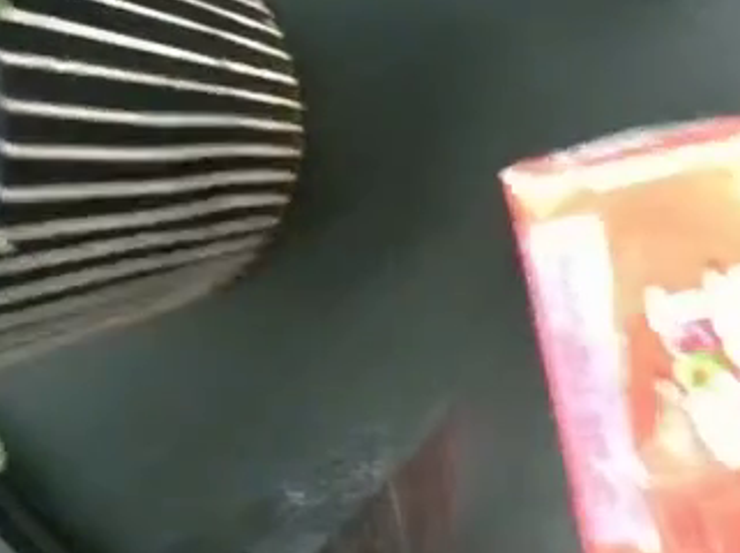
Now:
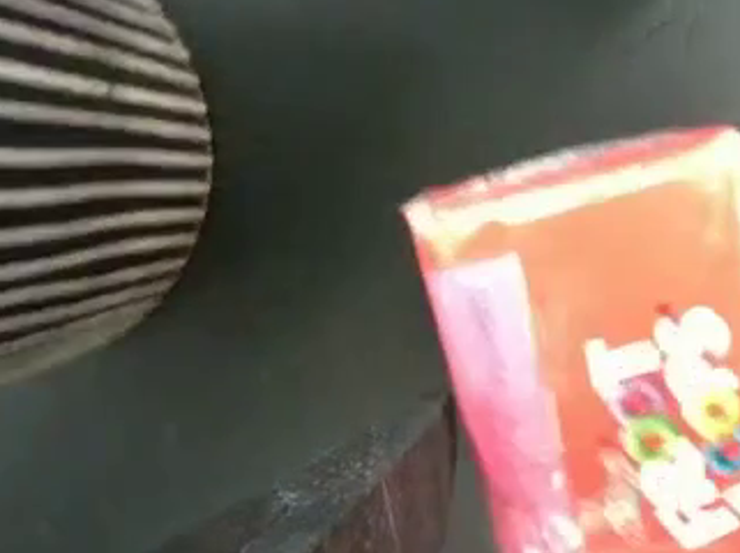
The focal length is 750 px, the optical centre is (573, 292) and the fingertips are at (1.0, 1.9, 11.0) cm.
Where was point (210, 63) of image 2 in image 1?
[300, 38]
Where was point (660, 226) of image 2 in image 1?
[715, 196]
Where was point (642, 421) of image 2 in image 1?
[693, 357]
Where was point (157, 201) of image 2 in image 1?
[257, 162]
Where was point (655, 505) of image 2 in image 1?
[702, 428]
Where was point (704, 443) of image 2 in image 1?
out of view
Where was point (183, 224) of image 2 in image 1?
[278, 182]
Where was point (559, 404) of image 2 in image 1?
[625, 339]
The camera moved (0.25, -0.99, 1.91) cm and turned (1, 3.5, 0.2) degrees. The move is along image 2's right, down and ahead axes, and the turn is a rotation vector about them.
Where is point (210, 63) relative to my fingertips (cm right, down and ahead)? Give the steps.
Match in image 1: (300, 38)
Lens distortion: small
Without the rotation = (300, 38) rotated by (-1, -3.5, -0.2) degrees = (248, 48)
Disparity in x = 248 - 210 = 38 px
Pixels from centre = 248 - 573 = -325 px
Depth = (focal length × move right - pixels from centre × move ahead) / disparity = (750 × 0.25 - (-325) × 1.91) / 38 = (187.5 - (-620.75)) / 38 = 808.25 / 38 = 21.3 cm
Right of the camera = (x - centre x) × depth / focal length = (210 - 573) × 21.3 / 750 = -10.3 cm
Down from the camera = (y - centre y) × depth / focal length = (63 - 292) × 21.3 / 750 = -6.5 cm
Offset = (right, down, depth) - fingertips = (-10.3, -6.5, 21.3) - (1.0, 1.9, 11.0) = (-11.3, -8.4, 10.3) cm
Would closing now pinch that exact spot? no
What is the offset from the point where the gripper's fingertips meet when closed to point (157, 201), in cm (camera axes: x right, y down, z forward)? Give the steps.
Match in image 1: (257, 162)
Lens distortion: small
Without the rotation = (257, 162) rotated by (-1, -3.5, -0.2) degrees = (202, 173)
Disparity in x = 202 - 157 = 45 px
Pixels from centre = 202 - 573 = -371 px
Depth = (focal length × move right - pixels from centre × move ahead) / disparity = (750 × 0.25 - (-371) × 1.91) / 45 = (187.5 - (-708.61)) / 45 = 896.11 / 45 = 19.9 cm
Right of the camera = (x - centre x) × depth / focal length = (157 - 573) × 19.9 / 750 = -11.0 cm
Down from the camera = (y - centre y) × depth / focal length = (201 - 292) × 19.9 / 750 = -2.4 cm
Offset = (right, down, depth) - fingertips = (-11.0, -2.4, 19.9) - (1.0, 1.9, 11.0) = (-12.0, -4.3, 8.9) cm
Would closing now pinch that exact spot? no
